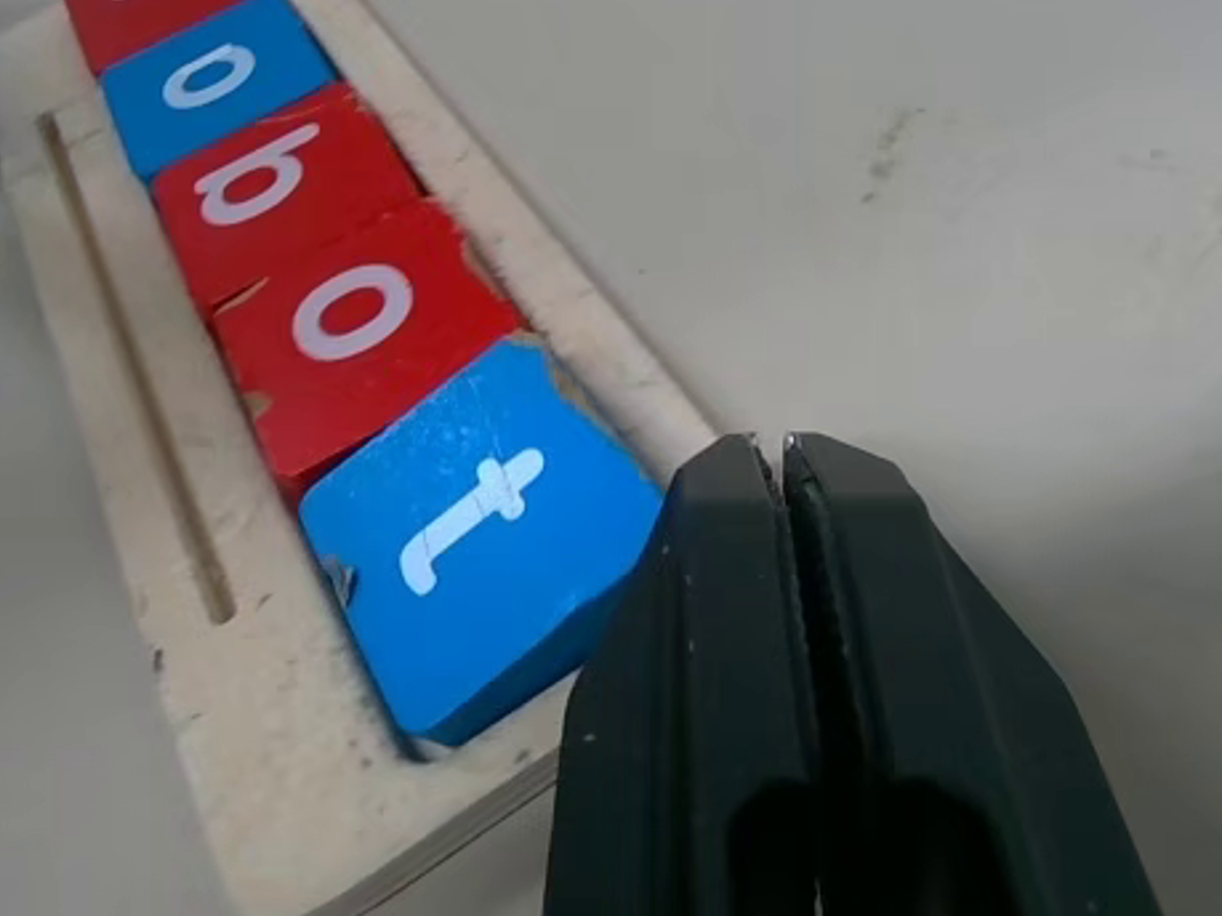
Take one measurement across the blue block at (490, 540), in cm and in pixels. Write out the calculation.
Real size ≈ 3.2 cm
Endpoints: (357, 643), (617, 443)
Size in pixels = √((617 - 357)² + (643 - 443)²) = 328 px
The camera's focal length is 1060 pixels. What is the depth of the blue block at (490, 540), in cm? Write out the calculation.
Depth = focal length · real size / size in pixels = 1060 · 3.2 / 328 = 10.3 cm
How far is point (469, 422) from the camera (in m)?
0.112
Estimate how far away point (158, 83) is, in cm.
16.0
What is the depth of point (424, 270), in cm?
12.6
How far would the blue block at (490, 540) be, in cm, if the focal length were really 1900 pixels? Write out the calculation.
Depth = focal length · real size / size in pixels = 1900 · 3.2 / 328 = 18.5 cm
